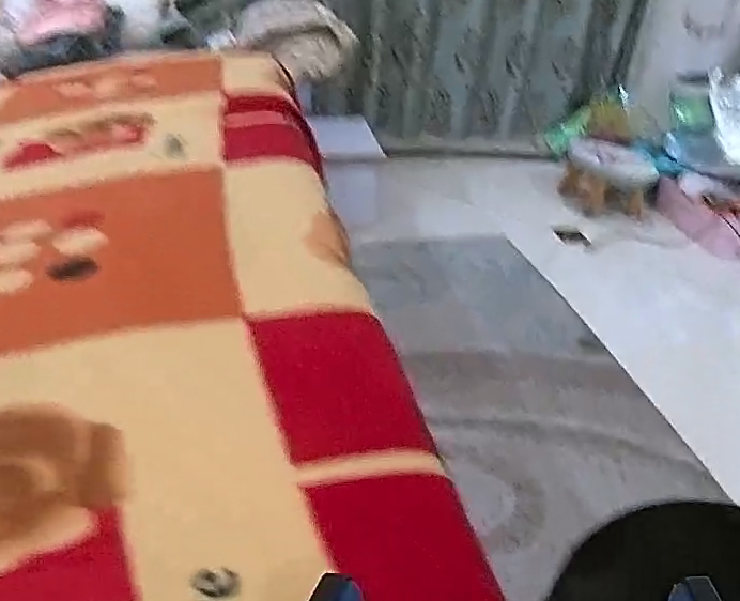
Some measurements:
[request] Depth-wise, the spot at pixel (469, 143) or the spot at pixel (281, 112): which comes first?
[reply] spot at pixel (281, 112)
[request] I want to know how far the spot at pixel (24, 355) is from the spot at pixel (491, 438). Give it in feet. Leave out the unit.
[reply] 2.5
[request] Does the spot at pixel (413, 268) fall at a range of less than 10 feet from the camera?
[reply] yes
[request] How far is the spot at pixel (693, 211) from where the picture was taken in feet? Leave out the unit.
[reply] 5.6
